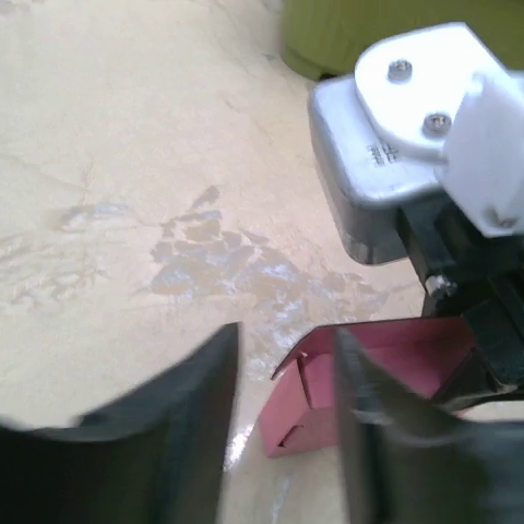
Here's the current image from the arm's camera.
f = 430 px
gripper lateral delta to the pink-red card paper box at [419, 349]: right by 6 cm
